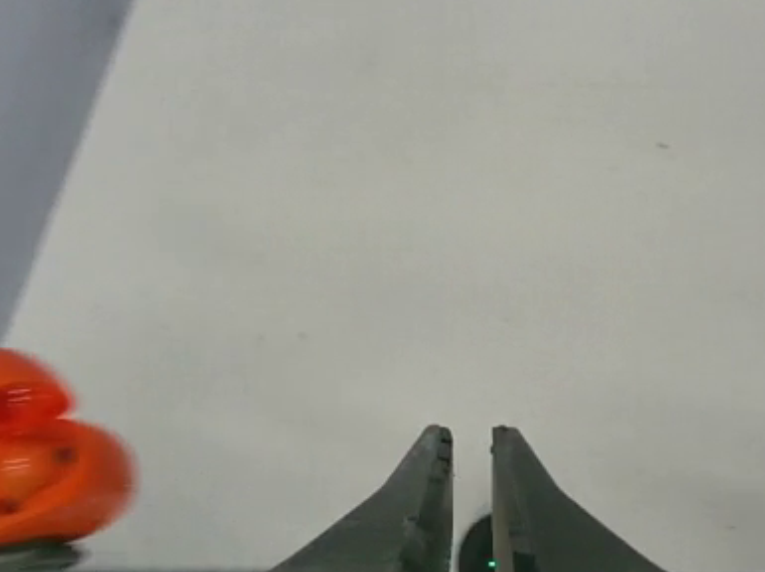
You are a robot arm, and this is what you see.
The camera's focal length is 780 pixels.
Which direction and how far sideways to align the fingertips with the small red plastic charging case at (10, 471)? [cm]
left by 10.0
